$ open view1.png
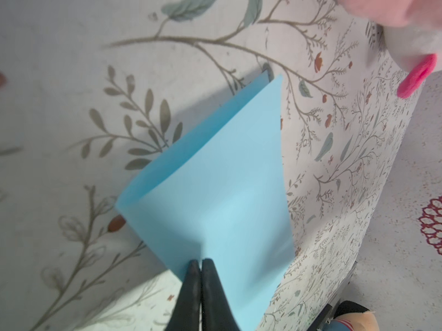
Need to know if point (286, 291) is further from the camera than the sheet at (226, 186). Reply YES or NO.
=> YES
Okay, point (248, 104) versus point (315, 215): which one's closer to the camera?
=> Point (248, 104)
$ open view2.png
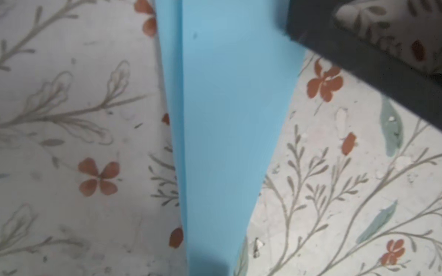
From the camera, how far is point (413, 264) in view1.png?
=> 540 millimeters
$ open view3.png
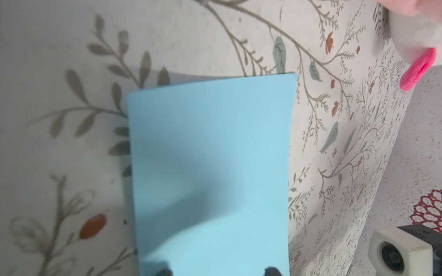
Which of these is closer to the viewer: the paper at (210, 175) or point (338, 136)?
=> The paper at (210, 175)
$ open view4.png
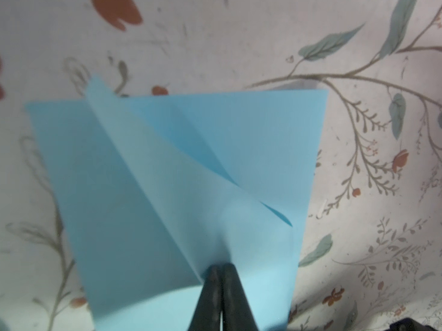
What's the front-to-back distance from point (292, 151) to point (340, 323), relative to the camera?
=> 70 millimeters
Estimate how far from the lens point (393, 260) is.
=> 146 millimeters
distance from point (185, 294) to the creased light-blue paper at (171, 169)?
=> 59 millimeters
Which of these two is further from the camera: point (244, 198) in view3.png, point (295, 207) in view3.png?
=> Point (295, 207) in view3.png
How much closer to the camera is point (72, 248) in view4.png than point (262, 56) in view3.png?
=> 29 millimeters
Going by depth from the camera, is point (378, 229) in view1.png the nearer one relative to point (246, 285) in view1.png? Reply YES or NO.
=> NO
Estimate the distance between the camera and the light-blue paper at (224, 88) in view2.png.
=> 93 millimeters
